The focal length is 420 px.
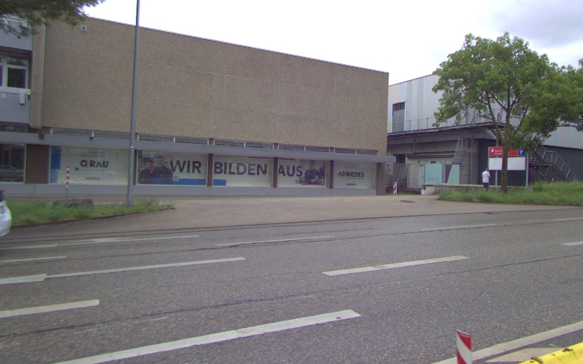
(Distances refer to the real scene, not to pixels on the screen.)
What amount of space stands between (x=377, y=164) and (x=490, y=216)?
847 inches

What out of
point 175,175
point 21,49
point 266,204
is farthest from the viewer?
point 175,175

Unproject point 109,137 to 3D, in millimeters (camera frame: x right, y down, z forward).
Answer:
(-10474, -2516, 24411)

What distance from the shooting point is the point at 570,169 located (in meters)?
38.5

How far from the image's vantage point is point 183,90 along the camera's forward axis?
27939mm

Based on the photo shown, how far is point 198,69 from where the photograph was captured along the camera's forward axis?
92.8 feet

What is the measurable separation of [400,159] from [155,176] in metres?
29.9

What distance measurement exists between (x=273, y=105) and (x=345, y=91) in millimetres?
6492

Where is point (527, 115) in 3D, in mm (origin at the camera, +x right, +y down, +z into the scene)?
(15402, -4147, 26352)

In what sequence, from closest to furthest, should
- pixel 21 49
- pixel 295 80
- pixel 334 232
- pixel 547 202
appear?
pixel 334 232 → pixel 547 202 → pixel 21 49 → pixel 295 80

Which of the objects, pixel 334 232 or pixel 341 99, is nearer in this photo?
pixel 334 232

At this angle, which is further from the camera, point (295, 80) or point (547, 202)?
point (295, 80)

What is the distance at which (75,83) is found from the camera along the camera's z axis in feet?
82.8

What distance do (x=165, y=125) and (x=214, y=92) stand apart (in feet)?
13.1

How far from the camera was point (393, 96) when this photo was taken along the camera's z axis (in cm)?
4771

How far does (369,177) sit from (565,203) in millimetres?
17451

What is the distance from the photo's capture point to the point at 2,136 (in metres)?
22.3

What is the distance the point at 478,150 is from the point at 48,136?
1320 inches

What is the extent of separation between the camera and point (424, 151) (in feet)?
132

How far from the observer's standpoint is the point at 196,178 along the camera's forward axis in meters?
29.4

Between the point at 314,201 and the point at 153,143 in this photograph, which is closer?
the point at 314,201

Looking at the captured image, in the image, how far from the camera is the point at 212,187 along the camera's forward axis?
2912 cm

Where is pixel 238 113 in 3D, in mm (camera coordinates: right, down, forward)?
(-3722, -4714, 29683)
